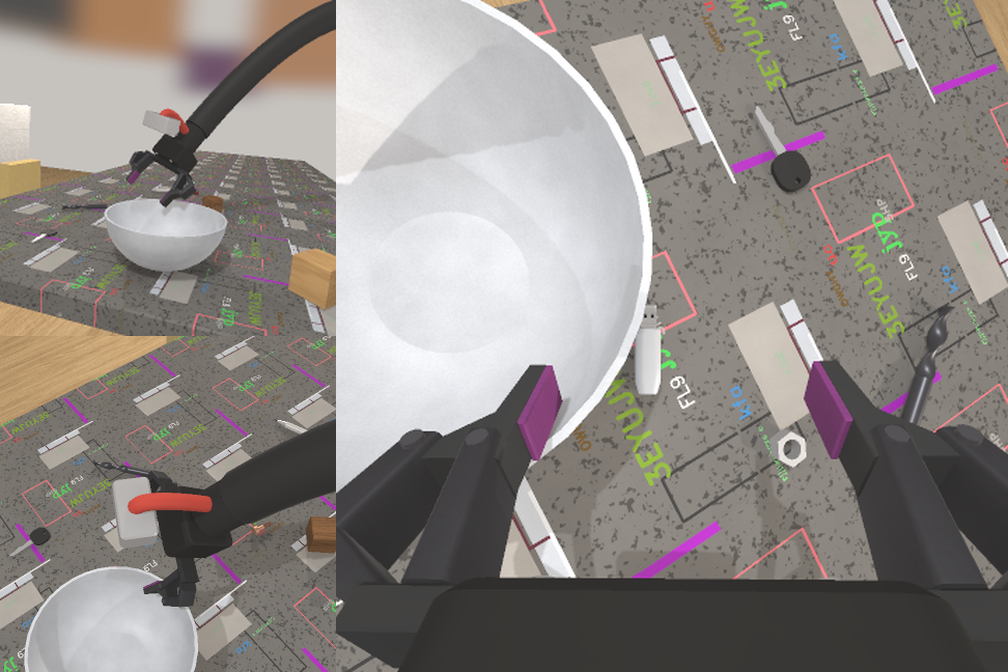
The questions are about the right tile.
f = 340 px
Q: Which lies at a shorter distance from the camera: the bowl located at 406,237 or the nut located at 794,451?
a) the nut
b) the bowl
A: b)
Q: How far away from the viewer does the plug located at 649,353 sit?
a) 115 mm
b) 162 mm
A: b)
Q: does the key located at 784,160 exceed 90 mm in distance from the camera
a) Yes
b) No
A: a)
Q: Tell me the distance from the viewpoint to the surface at 362,362.
a) 94 mm
b) 137 mm
A: b)
Q: How far do you reckon the surface at 808,511 is from the nut located at 794,451?
a) 35 mm
b) 18 mm
A: a)
